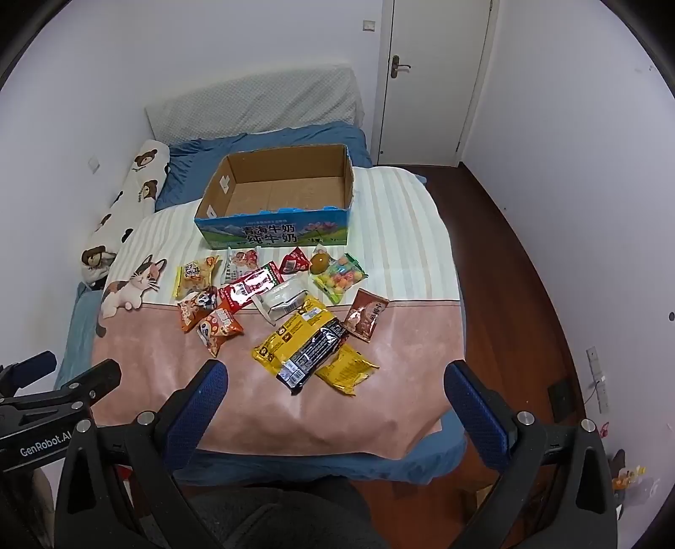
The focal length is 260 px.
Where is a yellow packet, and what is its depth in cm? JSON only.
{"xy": [350, 368], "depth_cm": 45.9}
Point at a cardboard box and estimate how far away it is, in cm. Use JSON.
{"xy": [287, 195], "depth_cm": 69.6}
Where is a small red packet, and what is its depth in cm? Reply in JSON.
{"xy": [237, 294], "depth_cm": 54.6}
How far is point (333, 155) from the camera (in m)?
0.661
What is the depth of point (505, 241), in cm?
169.9
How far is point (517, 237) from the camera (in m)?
1.718
